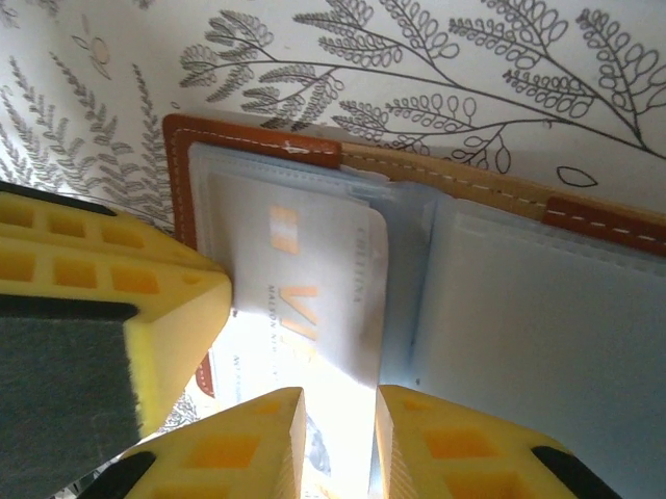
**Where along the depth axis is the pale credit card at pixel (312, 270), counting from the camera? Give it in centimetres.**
9.6 cm

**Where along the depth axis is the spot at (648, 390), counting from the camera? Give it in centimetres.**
6.8 cm

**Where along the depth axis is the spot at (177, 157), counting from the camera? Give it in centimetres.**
11.6 cm

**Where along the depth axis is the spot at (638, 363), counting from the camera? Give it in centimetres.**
6.7 cm

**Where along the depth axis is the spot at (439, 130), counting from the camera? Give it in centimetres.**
7.9 cm

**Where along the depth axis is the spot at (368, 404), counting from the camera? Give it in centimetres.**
10.0 cm

